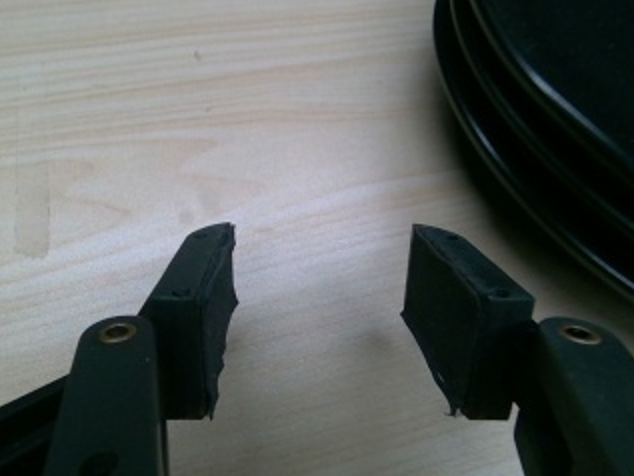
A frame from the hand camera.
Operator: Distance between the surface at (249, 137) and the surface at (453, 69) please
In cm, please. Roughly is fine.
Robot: ~7 cm.
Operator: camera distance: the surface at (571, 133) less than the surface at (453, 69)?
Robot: Yes.
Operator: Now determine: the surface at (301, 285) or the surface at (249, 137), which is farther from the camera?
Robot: The surface at (249, 137).
